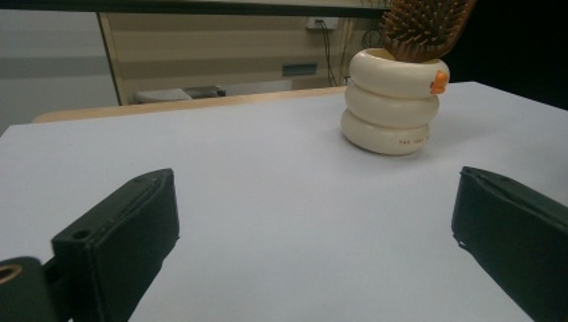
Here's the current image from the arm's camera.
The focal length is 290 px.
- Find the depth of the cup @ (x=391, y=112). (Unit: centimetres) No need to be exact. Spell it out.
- Twenty-nine centimetres
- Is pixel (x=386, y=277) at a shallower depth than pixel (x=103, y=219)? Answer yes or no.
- No
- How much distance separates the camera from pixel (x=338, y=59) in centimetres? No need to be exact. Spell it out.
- One hundred sixty-six centimetres
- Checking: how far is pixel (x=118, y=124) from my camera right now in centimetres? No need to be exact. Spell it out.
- Thirty-five centimetres
